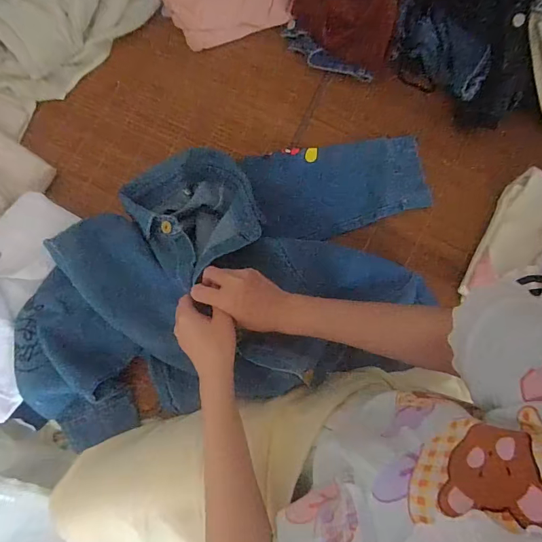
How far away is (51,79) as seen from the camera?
717 millimetres

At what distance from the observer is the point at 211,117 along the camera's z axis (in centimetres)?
70.9

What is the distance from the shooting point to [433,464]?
0.244 meters

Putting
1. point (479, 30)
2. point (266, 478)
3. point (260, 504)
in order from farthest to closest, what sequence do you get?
point (479, 30) → point (266, 478) → point (260, 504)

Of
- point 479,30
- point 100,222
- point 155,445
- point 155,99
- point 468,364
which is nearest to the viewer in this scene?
point 468,364

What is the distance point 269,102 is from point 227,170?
0.663ft

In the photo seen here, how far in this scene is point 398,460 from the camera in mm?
267

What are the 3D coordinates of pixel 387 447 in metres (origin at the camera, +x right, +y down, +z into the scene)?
(0.086, 0.130, 0.288)

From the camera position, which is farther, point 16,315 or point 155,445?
point 16,315

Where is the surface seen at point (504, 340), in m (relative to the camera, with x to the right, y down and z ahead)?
(0.170, 0.051, 0.285)

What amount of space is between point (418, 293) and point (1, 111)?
745mm

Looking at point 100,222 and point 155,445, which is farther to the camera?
point 100,222

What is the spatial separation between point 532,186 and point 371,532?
53.9 centimetres

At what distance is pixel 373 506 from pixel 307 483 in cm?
15.0

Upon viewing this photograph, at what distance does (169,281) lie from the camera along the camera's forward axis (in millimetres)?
555

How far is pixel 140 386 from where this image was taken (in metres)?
0.586

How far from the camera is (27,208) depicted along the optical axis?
0.592 m

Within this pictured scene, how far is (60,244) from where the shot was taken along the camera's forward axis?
0.531 metres

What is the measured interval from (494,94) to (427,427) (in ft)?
1.969

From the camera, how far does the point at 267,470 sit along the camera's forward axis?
1.438ft

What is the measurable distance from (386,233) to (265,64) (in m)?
0.381

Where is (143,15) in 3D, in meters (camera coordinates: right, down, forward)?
(-0.239, -0.481, 0.737)

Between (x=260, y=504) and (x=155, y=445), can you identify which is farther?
(x=155, y=445)
